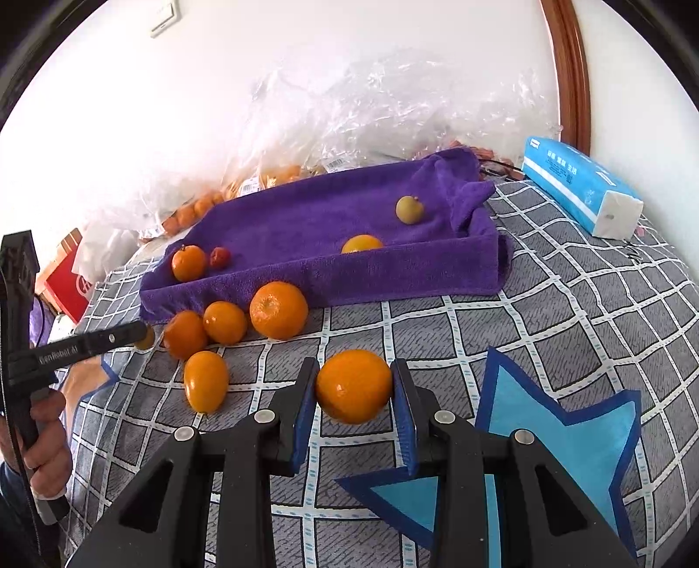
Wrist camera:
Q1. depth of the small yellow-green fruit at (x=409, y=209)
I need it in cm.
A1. Around 24.3 centimetres.

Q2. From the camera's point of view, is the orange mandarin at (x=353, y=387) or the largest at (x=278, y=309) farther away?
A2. The largest is more distant.

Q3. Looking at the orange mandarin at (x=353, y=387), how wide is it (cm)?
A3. About 2.9 centimetres, judging by the image.

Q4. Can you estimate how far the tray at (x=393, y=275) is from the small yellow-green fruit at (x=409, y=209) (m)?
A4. I get 0.098 metres.

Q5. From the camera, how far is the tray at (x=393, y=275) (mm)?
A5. It's about 178 millimetres away.

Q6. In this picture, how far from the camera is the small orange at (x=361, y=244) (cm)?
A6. I'd say 19.2 centimetres.

